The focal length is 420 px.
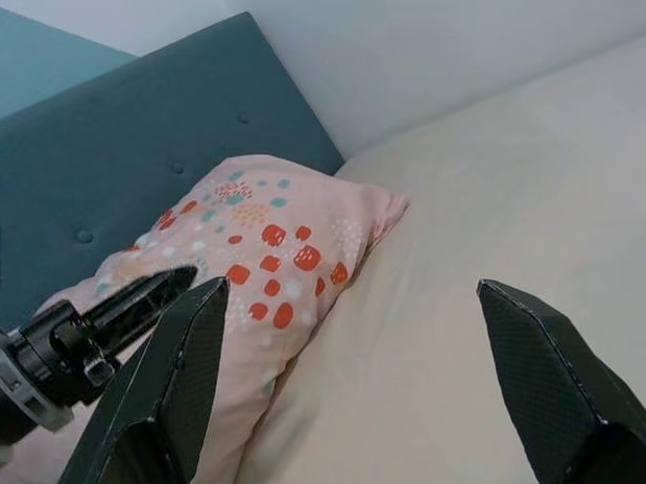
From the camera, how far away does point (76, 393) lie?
23.8cm

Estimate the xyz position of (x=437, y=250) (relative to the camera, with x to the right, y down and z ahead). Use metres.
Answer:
(0.153, 0.012, 0.566)

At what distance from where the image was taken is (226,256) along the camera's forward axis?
575 mm

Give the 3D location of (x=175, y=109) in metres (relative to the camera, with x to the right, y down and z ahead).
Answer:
(-0.306, -0.277, 0.877)

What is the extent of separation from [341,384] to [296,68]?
2.959 ft

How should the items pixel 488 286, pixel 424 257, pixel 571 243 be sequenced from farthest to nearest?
pixel 424 257
pixel 571 243
pixel 488 286

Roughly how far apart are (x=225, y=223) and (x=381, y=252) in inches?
9.48

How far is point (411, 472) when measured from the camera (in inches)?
12.68

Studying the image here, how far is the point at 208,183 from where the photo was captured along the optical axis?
77.3 cm

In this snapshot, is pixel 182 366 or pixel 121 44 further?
pixel 121 44

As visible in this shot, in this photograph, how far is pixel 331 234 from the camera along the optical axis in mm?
643

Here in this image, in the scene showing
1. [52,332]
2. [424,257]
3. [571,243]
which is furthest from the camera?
[424,257]

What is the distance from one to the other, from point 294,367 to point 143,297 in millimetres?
322

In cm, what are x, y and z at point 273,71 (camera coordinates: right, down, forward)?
(-12.8, -44.8, 110.5)

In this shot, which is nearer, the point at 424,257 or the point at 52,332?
the point at 52,332

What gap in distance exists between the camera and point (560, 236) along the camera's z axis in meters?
0.439

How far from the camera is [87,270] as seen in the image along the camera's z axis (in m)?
0.690

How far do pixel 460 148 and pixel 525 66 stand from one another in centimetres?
25.0

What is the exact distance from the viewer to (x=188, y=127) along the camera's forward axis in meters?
0.886

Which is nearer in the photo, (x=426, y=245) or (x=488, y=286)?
(x=488, y=286)

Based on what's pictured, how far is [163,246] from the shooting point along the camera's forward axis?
614mm

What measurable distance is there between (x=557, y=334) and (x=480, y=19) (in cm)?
93.8

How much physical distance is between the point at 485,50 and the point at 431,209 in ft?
1.410
